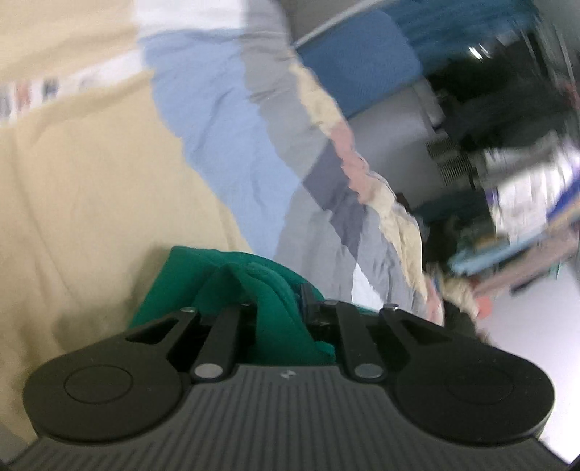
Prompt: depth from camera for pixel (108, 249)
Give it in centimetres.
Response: In camera coordinates, pixel (108, 249) has a depth of 14.1 cm.

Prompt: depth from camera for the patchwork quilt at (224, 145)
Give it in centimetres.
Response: In camera coordinates, the patchwork quilt at (224, 145) has a depth of 29.1 cm.

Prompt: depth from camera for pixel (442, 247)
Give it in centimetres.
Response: In camera coordinates, pixel (442, 247) has a depth of 194.3 cm.

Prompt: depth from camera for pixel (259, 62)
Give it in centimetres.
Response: In camera coordinates, pixel (259, 62) has a depth of 36.0 cm.

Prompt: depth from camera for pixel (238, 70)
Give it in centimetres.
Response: In camera coordinates, pixel (238, 70) has a depth of 32.5 cm.

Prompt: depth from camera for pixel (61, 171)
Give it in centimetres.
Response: In camera coordinates, pixel (61, 171) has a depth of 12.4 cm.

